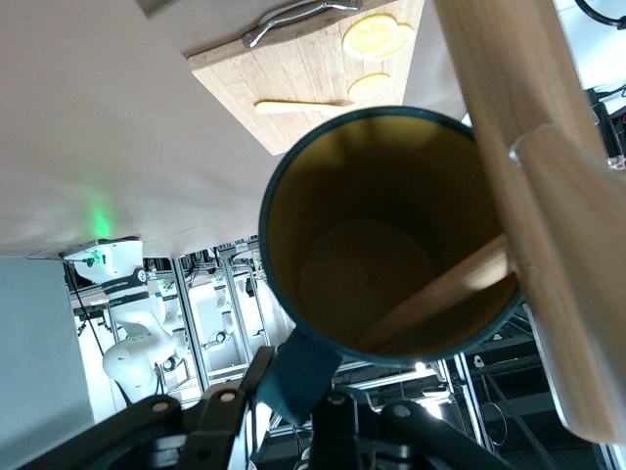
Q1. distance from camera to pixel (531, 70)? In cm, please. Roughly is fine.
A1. 8

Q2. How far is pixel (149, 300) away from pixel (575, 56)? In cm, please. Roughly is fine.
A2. 119

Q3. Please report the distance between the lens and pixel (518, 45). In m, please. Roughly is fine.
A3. 0.08

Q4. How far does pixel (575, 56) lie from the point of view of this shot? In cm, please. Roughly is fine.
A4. 66

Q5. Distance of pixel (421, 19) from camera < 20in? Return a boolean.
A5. true

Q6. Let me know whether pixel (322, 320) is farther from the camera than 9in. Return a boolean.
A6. false

